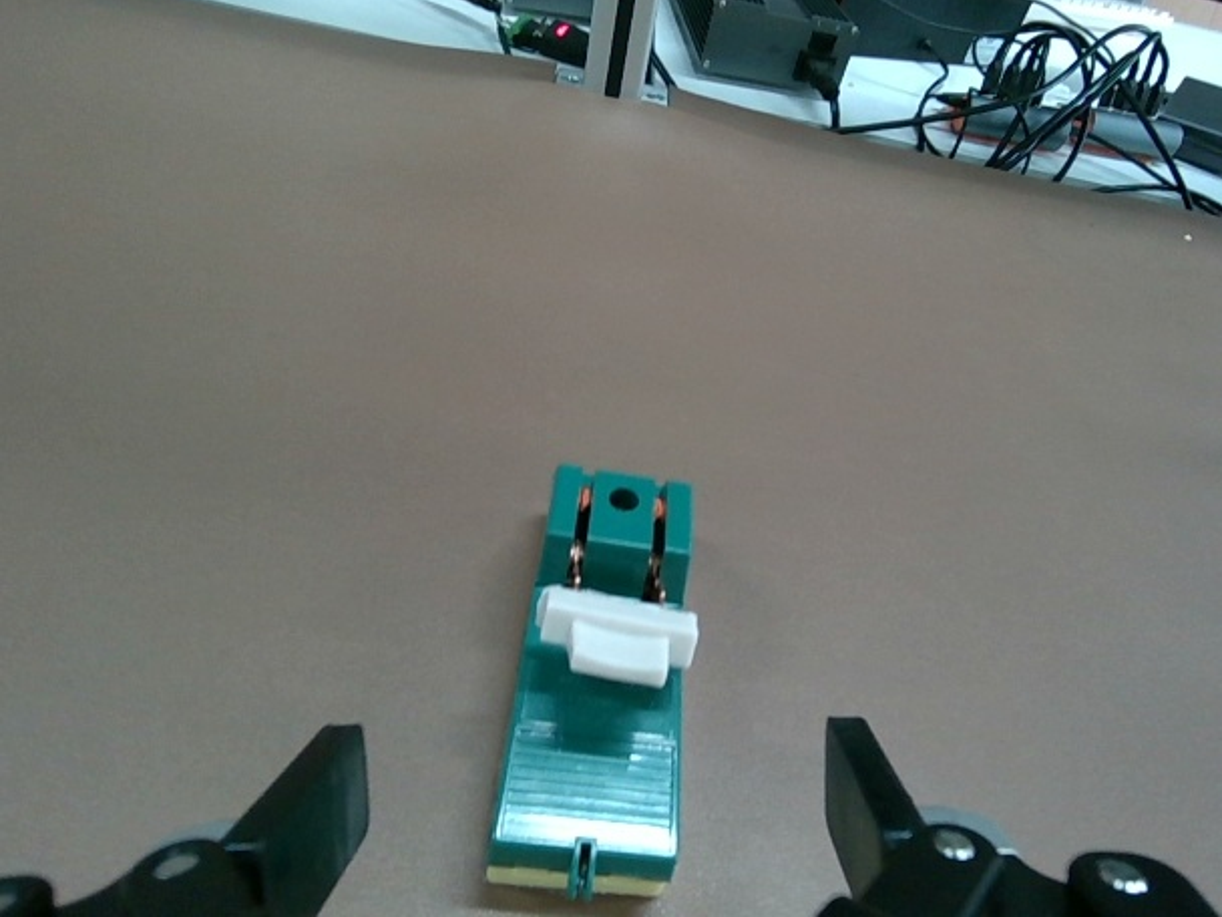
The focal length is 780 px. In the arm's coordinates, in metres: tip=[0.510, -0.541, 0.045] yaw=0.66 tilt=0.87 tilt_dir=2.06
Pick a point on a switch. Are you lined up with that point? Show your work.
Switch: pixel (595, 710)
Where the gripper would land, going straight down: (587, 773)
Gap right in the image ≈ 0.001 m
Gap up in the image ≈ 0.016 m
Image right, in the arm's axes = (cos(yaw), sin(yaw)) = (cos(0.66), sin(0.66)) = (0.790, 0.613)
Image up, in the arm's axes = (-sin(yaw), cos(yaw)) = (-0.613, 0.790)
Move = gap right * image right + gap up * image up = 0.001 * (0.790, 0.613) + 0.016 * (-0.613, 0.790) = (-0.009, 0.013) m
Goal = tip + move = (0.510, -0.541) + (-0.009, 0.013) = (0.501, -0.528) m
Distance to move = sqrt((-0.009)^2 + 0.013^2) = 0.016 m
Lined up (within 0.02 m)? 0.016 < 0.02, so yes
